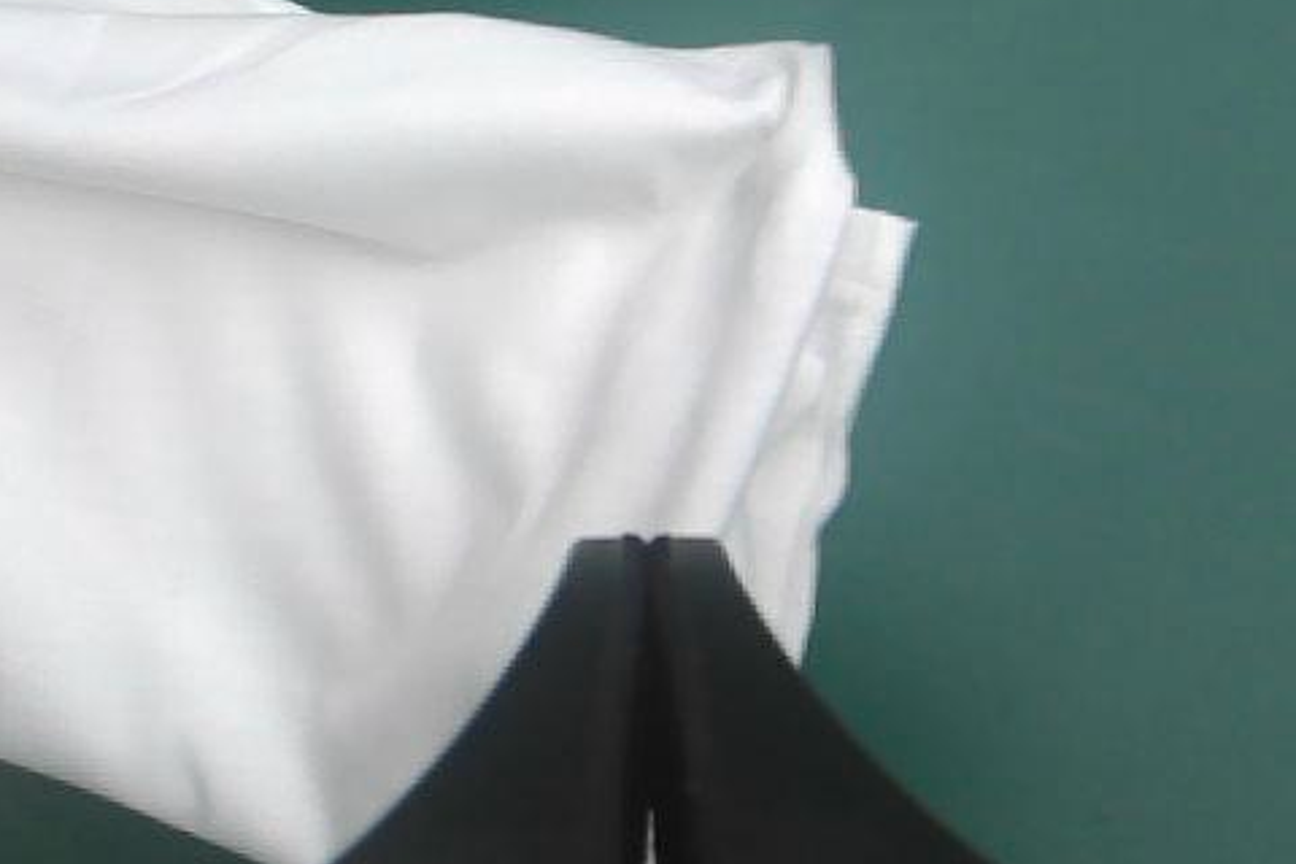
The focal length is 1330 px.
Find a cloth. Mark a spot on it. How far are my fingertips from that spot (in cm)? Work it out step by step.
Where the fingertips would meet: pixel (637, 634), depth: about 12.2 cm
Cloth: pixel (228, 333), depth: about 27.1 cm
Forward = object depth - fingertip depth = 27.1 - 12.2 = 14.9 cm
Right of the fingertips: about -8.1 cm
Down from the fingertips: about -2.2 cm
Straight-line distance = sqrt(forward^2 + right^2 + down^2) = sqrt(14.9^2 + (-8.1)^2 + (-2.2)^2) = 17.1 cm
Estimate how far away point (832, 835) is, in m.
0.073
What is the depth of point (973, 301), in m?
0.273
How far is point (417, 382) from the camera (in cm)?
26.4
